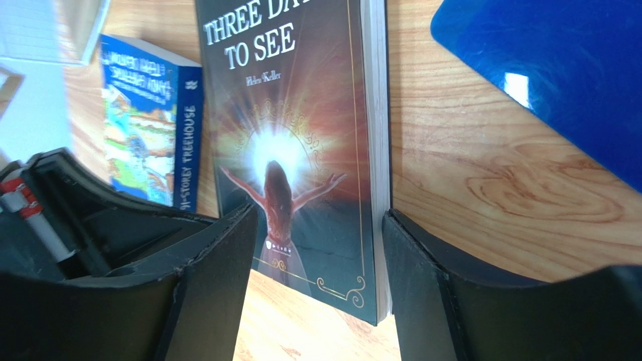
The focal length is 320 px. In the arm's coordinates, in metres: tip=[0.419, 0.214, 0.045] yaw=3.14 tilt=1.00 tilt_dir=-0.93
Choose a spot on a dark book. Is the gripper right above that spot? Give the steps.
Dark book: pixel (295, 53)
Where the gripper would land: (333, 211)
Offset right in the image ≈ -0.018 m
Offset up in the image ≈ 0.076 m
Image right, in the arm's axes = (cos(yaw), sin(yaw)) = (cos(3.14), sin(3.14)) = (-1.000, 0.002)
Image up, in the arm's axes = (-sin(yaw), cos(yaw)) = (-0.002, -1.000)
Move = offset right × image right + offset up × image up = -0.018 × (-1.000, 0.002) + 0.076 × (-0.002, -1.000) = (0.018, -0.076) m
New position = tip + move = (0.419, 0.214) + (0.018, -0.076) = (0.437, 0.138) m
Distance to move = √(0.018² + (-0.076)²) = 0.078 m
Lined up (within 0.02 m)? 0.078 ≥ 0.02, so no
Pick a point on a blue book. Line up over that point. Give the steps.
Blue book: pixel (152, 79)
Where the gripper would land: (333, 211)
Offset right in the image ≈ -0.171 m
Offset up in the image ≈ 0.081 m
Image right, in the arm's axes = (cos(yaw), sin(yaw)) = (cos(3.14), sin(3.14)) = (-1.000, 0.002)
Image up, in the arm's axes = (-sin(yaw), cos(yaw)) = (-0.002, -1.000)
Move = offset right × image right + offset up × image up = -0.171 × (-1.000, 0.002) + 0.081 × (-0.002, -1.000) = (0.171, -0.081) m
New position = tip + move = (0.419, 0.214) + (0.171, -0.081) = (0.590, 0.133) m
Distance to move = √(0.171² + (-0.081)²) = 0.189 m
Already lined up (within 0.02 m)? 0.189 ≥ 0.02, so no
